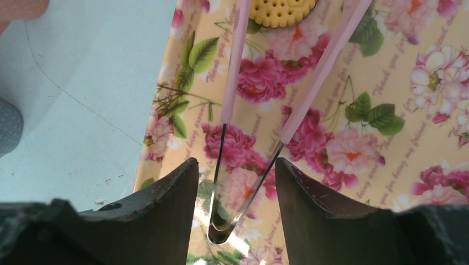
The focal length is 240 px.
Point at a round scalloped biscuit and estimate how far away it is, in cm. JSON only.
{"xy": [276, 14], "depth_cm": 13.7}
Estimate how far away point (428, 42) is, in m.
0.136
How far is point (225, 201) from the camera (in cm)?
17.0
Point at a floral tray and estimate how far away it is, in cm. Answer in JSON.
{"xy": [378, 143], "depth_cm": 15.0}
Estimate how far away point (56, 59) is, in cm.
16.3
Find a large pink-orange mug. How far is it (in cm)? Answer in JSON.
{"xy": [33, 10], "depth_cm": 15.2}
